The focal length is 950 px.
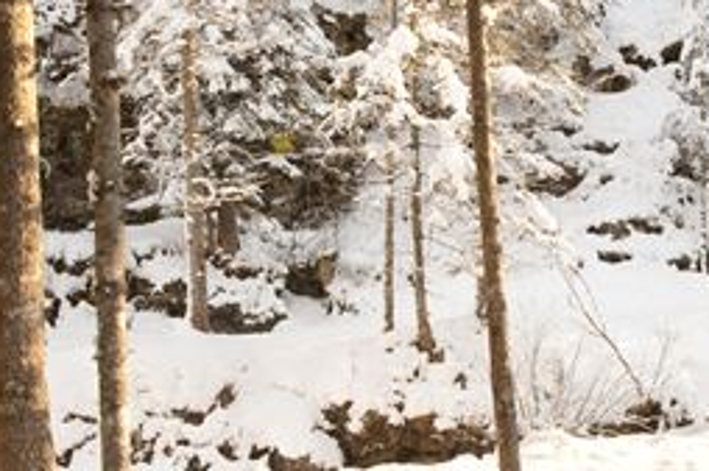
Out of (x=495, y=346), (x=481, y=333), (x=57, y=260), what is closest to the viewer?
(x=495, y=346)

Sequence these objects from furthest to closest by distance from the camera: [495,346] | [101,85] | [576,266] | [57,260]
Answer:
[57,260]
[576,266]
[495,346]
[101,85]

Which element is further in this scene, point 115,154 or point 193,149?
point 193,149

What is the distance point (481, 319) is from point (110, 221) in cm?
1390

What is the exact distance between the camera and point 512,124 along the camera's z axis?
1888cm

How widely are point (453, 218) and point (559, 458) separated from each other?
26.0 ft

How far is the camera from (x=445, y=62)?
15027 mm

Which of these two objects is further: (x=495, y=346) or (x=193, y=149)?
(x=193, y=149)

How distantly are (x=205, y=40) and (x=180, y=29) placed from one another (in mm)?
878

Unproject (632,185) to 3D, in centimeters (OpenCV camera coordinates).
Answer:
(728, -131, 2410)

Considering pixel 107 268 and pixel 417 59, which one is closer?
pixel 107 268

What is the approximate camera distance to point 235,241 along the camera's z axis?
21.4 meters

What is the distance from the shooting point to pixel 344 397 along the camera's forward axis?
612 inches

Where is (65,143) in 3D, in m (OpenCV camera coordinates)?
(-6.12, -2.02, 21.94)

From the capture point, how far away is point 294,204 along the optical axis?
22.4 metres

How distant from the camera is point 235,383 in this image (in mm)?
15945

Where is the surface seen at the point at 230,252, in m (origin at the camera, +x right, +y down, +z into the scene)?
(-2.59, 0.35, 21.39)

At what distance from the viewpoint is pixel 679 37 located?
27.1m

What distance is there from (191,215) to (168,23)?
3.25m

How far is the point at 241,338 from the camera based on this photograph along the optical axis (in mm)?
17102

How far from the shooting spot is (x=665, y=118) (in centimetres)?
2400

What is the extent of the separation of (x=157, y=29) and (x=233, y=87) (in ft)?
8.02

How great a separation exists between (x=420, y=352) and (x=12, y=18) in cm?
1196
